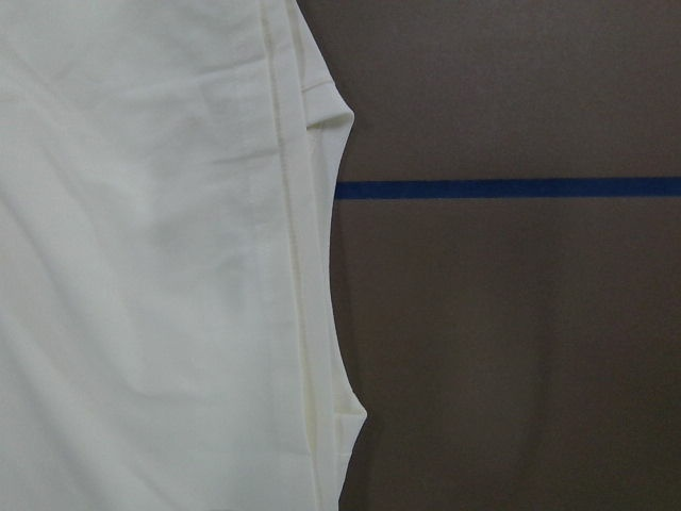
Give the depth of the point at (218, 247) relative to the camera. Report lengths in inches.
The depth is 11.0 in.

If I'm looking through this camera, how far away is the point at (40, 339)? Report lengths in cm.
29.3 cm.

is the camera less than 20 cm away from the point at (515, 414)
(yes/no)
No.

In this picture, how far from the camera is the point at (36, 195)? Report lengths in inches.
About 11.6 in from the camera.

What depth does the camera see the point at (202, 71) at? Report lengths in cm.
I'd estimate 28.7 cm.

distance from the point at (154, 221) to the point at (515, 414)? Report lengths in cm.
Roughly 22.6 cm in a straight line.

